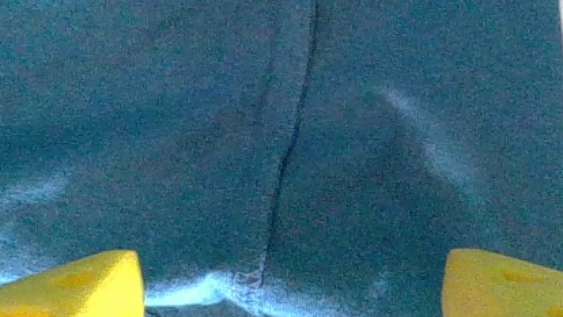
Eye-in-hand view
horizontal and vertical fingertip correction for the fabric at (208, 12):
left 2.6 centimetres, up 1.7 centimetres
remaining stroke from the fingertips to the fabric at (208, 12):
9.2 centimetres
